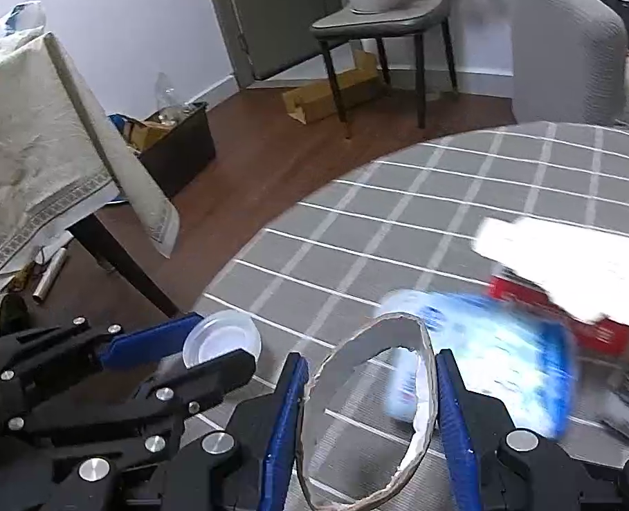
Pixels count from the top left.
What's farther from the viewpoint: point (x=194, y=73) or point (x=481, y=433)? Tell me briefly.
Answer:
The farther one is point (x=194, y=73).
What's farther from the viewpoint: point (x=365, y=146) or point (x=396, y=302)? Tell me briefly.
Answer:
The farther one is point (x=365, y=146).
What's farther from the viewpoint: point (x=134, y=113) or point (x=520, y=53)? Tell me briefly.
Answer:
The farther one is point (x=134, y=113).
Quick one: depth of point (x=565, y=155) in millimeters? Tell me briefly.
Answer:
275 millimetres, roughly.
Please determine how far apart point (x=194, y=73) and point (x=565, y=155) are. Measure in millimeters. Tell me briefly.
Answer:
I get 2201 millimetres.
